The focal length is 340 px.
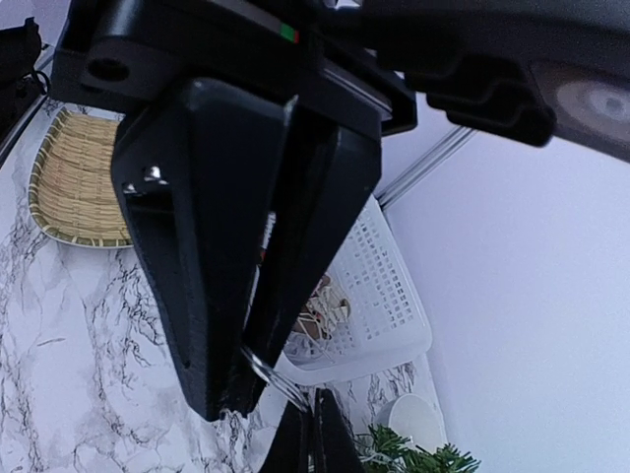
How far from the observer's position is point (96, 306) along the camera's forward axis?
0.951 feet

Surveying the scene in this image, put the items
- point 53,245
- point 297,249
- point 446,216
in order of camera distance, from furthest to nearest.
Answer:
point 446,216, point 53,245, point 297,249

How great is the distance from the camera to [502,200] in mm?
565

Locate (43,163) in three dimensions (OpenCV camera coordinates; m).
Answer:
(-0.293, -0.079, 0.295)

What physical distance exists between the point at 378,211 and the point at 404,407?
0.969 ft

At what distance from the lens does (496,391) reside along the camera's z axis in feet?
1.510

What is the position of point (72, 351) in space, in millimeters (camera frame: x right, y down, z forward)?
(-217, 109, 250)

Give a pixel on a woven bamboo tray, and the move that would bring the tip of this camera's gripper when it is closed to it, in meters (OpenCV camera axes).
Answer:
(74, 178), offset (-0.276, -0.117, 0.240)

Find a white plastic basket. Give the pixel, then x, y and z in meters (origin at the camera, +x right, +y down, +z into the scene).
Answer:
(378, 296), at (0.108, 0.093, 0.494)

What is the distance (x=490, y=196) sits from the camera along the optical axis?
589 millimetres

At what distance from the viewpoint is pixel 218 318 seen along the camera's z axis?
0.220 feet

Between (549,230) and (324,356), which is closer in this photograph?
(324,356)

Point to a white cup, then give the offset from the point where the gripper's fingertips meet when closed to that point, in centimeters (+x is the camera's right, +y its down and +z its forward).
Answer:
[418,420], offset (15.5, 20.6, 31.2)

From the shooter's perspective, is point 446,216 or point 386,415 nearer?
point 386,415

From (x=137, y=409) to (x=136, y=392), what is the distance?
1.7 centimetres

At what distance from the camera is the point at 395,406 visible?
1.306 ft

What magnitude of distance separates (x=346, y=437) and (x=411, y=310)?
416mm

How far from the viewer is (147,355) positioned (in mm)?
298

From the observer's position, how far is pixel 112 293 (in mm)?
309

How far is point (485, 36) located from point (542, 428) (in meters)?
0.578
